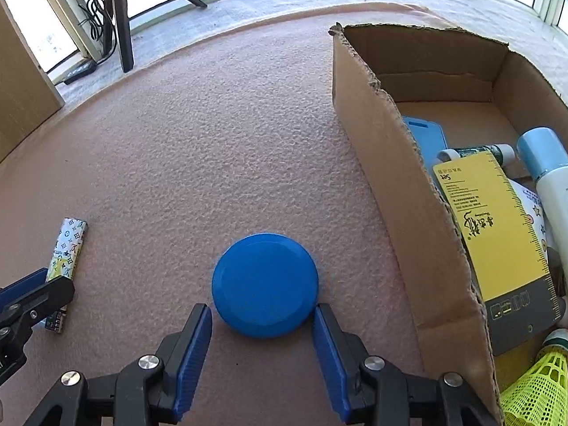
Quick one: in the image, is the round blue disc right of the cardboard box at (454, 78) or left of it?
left
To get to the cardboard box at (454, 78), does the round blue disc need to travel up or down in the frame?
up
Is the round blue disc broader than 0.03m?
yes
